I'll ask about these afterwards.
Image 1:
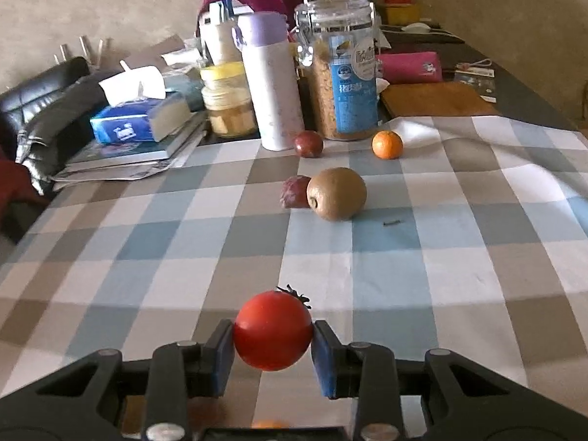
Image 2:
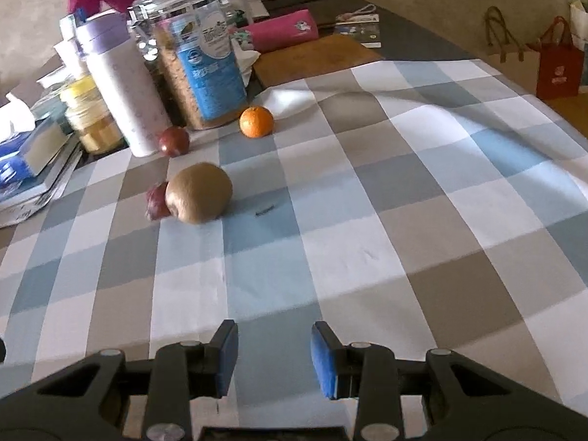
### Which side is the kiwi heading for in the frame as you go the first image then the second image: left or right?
left

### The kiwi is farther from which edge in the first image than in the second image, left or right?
left

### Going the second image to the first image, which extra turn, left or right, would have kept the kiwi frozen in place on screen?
right

